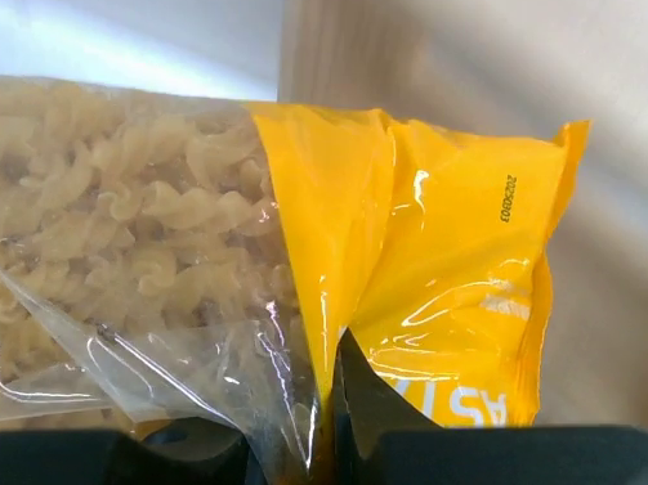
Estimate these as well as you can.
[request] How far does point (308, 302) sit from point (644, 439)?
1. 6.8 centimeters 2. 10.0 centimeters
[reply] 2
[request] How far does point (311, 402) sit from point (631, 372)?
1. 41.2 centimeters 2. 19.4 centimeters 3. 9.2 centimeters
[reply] 1
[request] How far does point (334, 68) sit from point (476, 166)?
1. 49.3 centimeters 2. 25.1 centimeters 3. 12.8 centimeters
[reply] 2
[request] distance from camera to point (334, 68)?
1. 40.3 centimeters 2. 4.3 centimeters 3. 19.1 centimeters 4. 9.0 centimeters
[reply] 1
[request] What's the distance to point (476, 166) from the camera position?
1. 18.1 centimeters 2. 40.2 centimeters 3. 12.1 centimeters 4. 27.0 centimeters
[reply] 1
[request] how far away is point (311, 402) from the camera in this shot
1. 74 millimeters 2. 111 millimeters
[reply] 2
